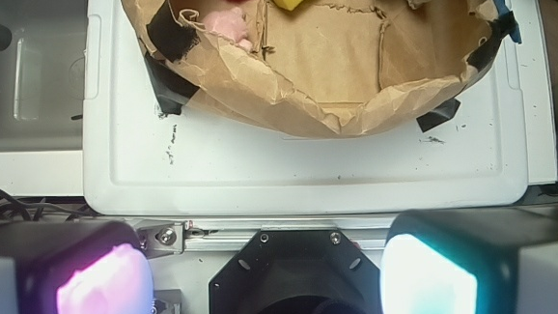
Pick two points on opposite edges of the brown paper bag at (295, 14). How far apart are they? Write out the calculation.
True size ≈ 21.7 cm
Opposite edges: (127, 14), (497, 14)
Size in pixels = 497 - 127 = 370 px
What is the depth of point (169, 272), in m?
0.272
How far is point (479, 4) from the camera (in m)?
0.188
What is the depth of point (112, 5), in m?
0.292
